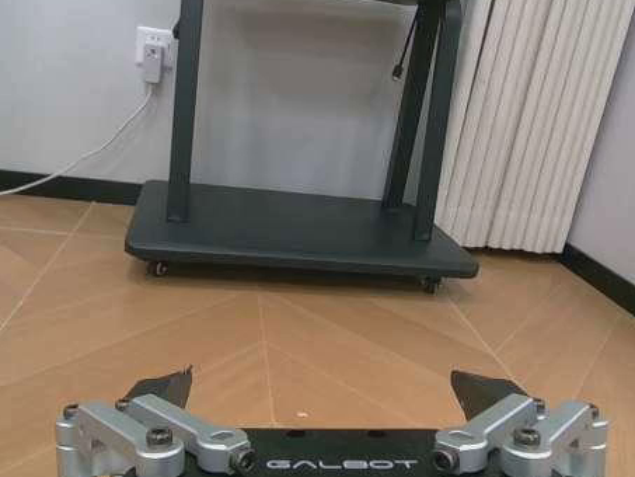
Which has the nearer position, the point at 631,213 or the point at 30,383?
the point at 30,383

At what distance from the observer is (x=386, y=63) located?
1.390m

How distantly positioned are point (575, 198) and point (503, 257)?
8.96 inches

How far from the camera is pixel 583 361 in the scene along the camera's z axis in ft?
3.267

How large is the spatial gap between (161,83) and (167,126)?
104mm

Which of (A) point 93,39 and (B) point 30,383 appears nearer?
(B) point 30,383

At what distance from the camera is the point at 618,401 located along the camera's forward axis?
88.5 cm

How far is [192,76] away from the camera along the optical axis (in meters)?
1.045

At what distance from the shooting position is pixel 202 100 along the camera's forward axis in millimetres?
1351

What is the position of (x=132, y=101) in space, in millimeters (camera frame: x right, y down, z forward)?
(-451, -333, 1328)

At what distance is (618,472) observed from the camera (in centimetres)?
70.9

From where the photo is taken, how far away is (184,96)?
104.4 centimetres

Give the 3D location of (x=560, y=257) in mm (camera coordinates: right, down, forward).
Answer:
(657, 52, 1513)

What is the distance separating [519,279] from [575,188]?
0.288m

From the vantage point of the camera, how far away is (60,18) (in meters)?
1.243

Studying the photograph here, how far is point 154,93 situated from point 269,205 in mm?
397

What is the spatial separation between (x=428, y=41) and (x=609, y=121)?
0.498 m

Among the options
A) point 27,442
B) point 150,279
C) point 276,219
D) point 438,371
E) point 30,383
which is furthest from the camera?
point 276,219

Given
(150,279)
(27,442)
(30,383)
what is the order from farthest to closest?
1. (150,279)
2. (30,383)
3. (27,442)

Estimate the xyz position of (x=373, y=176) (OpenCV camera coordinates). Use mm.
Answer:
(148, -166, 1485)

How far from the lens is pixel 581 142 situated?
1.368 metres

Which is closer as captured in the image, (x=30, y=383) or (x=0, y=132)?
(x=30, y=383)

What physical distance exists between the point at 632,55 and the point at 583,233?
433 millimetres
